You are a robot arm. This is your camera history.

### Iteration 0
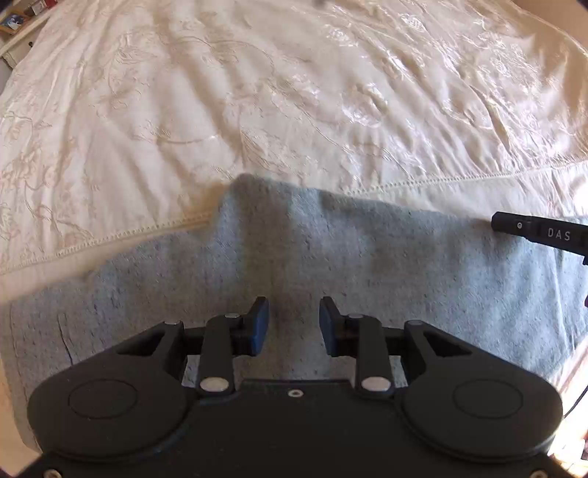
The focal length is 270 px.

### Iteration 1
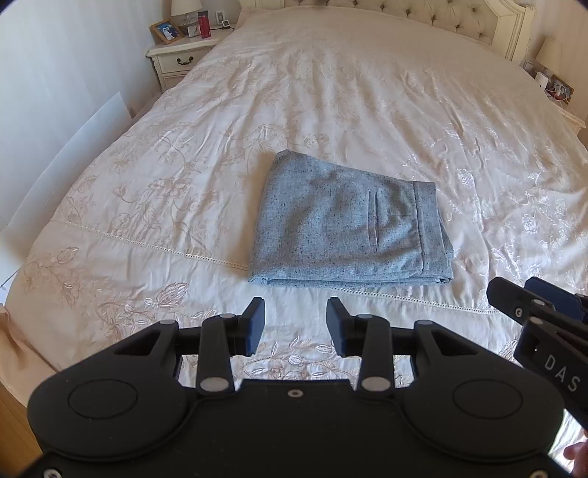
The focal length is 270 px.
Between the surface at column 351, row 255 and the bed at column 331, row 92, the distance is 55 centimetres.
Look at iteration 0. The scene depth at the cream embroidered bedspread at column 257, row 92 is 25 centimetres.
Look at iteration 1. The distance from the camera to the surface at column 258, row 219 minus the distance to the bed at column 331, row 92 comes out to -27 centimetres.
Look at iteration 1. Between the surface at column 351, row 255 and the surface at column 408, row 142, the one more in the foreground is the surface at column 351, row 255.
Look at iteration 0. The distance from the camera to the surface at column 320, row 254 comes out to 19 centimetres.
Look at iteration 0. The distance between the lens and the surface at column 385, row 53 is 30 centimetres.
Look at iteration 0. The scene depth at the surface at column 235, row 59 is 26 centimetres.
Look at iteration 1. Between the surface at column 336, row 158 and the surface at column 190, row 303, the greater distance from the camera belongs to the surface at column 336, row 158.
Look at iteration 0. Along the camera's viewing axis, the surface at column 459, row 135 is 27 centimetres out.
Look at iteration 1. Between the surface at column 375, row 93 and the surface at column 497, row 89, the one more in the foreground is the surface at column 375, row 93.
